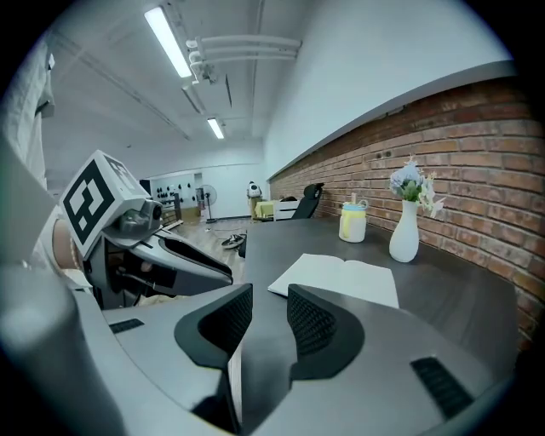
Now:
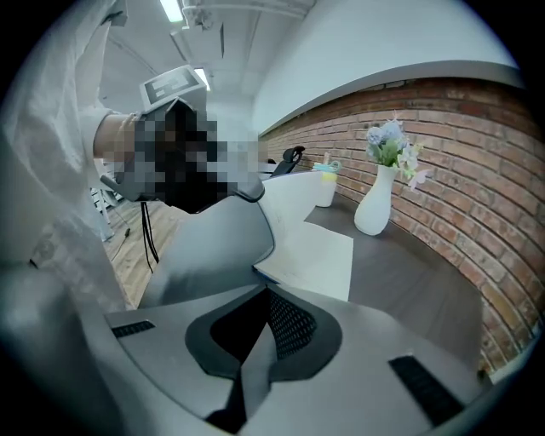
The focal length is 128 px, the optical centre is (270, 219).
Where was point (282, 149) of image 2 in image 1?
[299, 185]
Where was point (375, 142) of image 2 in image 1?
[399, 185]
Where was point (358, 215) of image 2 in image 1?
[392, 247]
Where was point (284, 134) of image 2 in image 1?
[300, 171]
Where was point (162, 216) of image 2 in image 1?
hidden
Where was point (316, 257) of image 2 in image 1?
[368, 294]
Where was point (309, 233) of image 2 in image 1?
[356, 273]
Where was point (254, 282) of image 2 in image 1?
hidden
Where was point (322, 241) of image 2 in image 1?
[368, 279]
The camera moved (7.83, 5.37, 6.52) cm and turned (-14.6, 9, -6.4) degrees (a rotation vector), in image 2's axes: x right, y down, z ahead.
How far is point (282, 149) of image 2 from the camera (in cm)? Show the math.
Match in image 1: (299, 185)
Lens distortion: too large to triangulate
Depth by eye ~ 172.5 cm
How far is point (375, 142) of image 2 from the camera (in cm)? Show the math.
Match in image 1: (399, 185)
Lens distortion: too large to triangulate
Depth by eye ~ 22.9 cm
